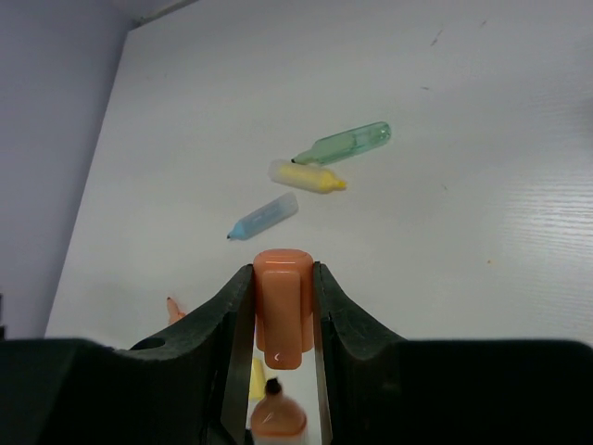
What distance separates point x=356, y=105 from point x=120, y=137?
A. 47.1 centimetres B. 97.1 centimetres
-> A
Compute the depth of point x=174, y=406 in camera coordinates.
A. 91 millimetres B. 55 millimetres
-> B
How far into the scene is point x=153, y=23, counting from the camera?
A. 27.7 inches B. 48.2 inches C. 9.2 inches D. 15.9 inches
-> A
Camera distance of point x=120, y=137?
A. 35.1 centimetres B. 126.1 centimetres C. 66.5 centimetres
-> C
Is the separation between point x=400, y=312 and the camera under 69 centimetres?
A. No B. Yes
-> B
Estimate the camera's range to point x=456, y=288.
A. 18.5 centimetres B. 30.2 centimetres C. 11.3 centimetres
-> B
